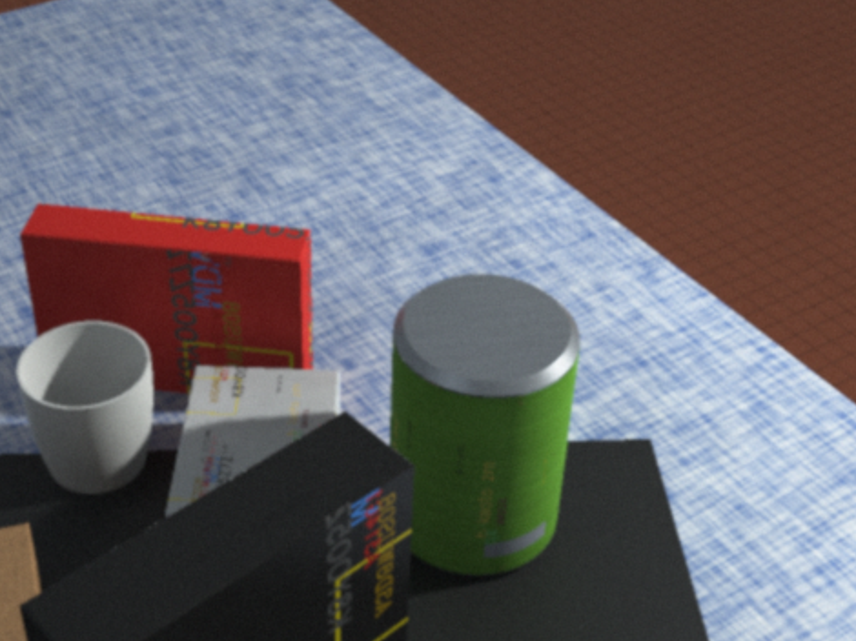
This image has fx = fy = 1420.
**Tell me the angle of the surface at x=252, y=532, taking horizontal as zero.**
0°.

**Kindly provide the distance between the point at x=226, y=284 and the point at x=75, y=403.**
9.2 centimetres.

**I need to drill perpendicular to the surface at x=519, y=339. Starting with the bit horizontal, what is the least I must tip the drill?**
90°.

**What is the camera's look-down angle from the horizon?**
40°.

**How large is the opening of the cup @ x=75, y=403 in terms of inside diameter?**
5.5 centimetres.

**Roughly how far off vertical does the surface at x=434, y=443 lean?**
0°.

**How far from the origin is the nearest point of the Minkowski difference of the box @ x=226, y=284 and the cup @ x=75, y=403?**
2.2 centimetres.

